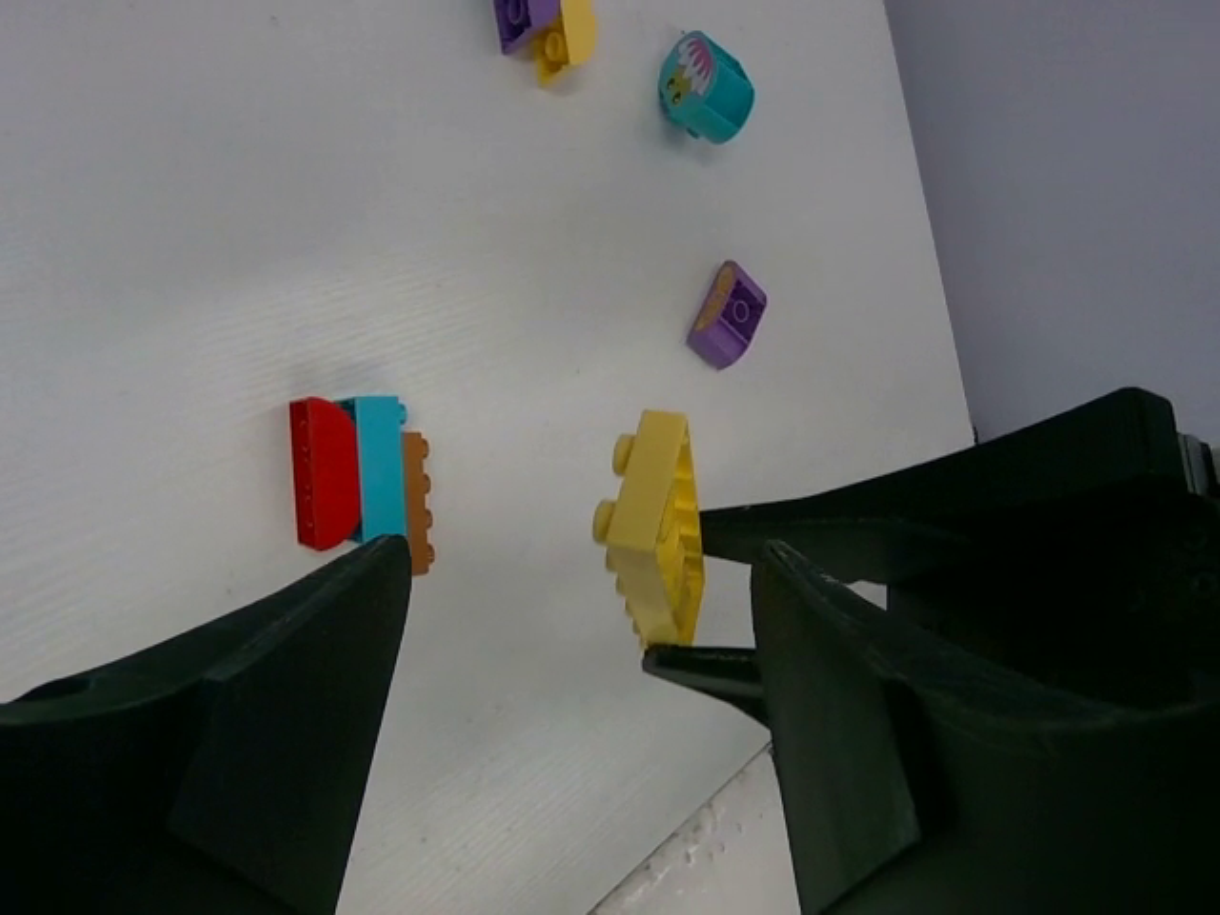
Operator: Okay, so there's the purple brick @ (734, 304). Is the red lego @ (325, 429) farther from the camera than that, or closer?
Robot: closer
Operator: To reach the brown lego @ (412, 443), which way would the purple brick @ (734, 304) need to slide across the image, right or left?
Robot: left
Operator: Imagine someone sliding the red lego @ (325, 429) over to the purple brick @ (734, 304). Right or left, in the image?
Robot: right
Operator: Going by the picture alone, is the purple brick @ (734, 304) up or down from the brown lego @ (412, 443)? One word.
Robot: up
